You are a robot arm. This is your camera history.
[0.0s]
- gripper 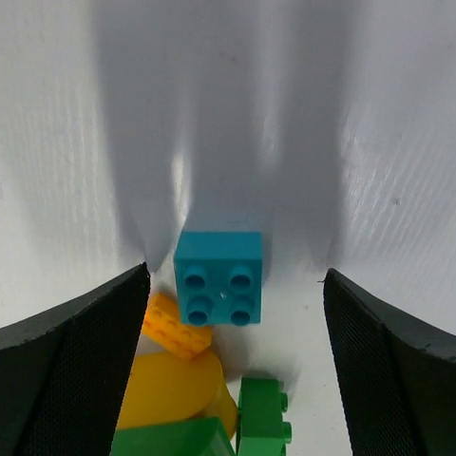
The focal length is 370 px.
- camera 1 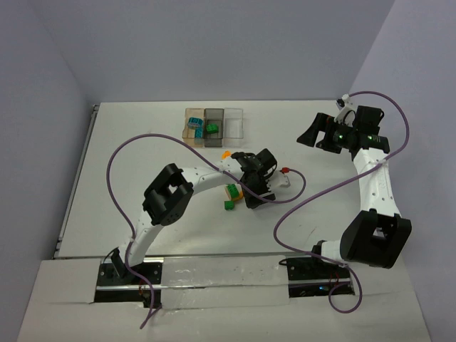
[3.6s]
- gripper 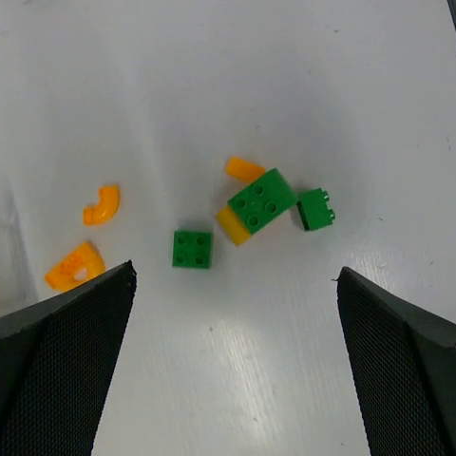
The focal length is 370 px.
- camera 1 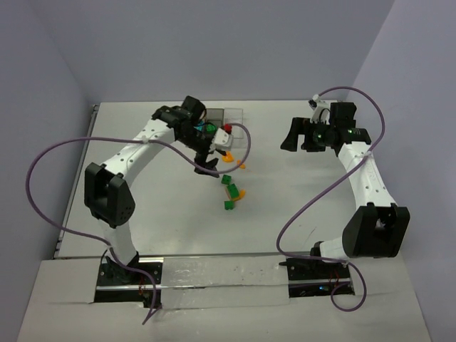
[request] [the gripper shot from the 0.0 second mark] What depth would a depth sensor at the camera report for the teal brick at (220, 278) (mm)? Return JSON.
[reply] {"result_mm": 136}
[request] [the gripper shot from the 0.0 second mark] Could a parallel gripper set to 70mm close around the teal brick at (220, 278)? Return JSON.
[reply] {"result": true}
